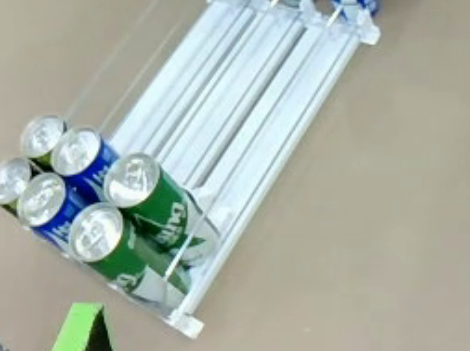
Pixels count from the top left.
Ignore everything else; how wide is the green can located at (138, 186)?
Close to 5.1 centimetres.

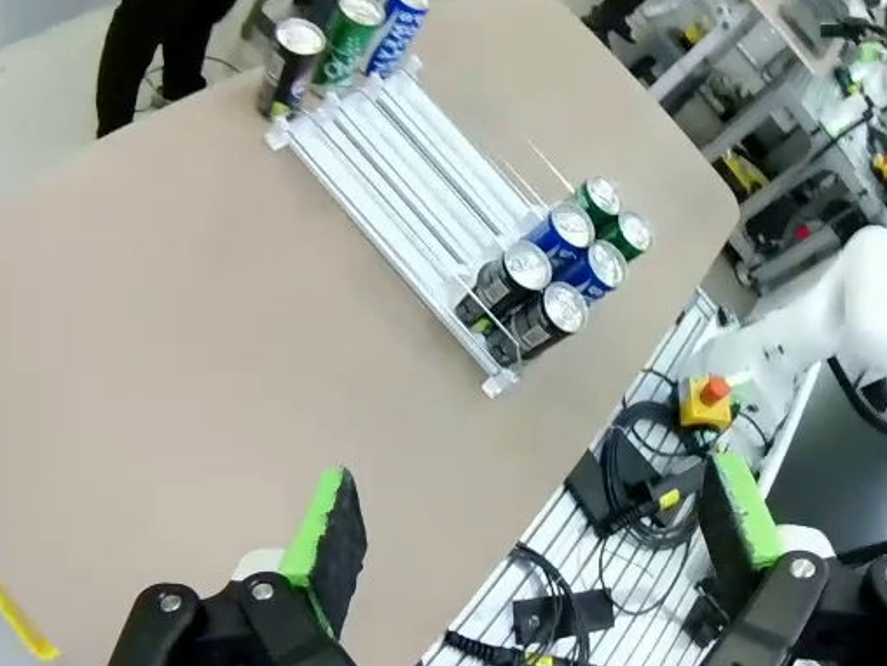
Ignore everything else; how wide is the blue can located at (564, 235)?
Close to 5.7 centimetres.

